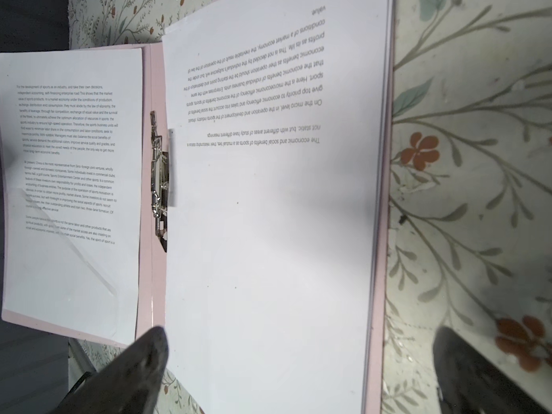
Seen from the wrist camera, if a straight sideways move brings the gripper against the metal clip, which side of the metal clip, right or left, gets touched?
right
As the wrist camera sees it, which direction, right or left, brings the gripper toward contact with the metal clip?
left
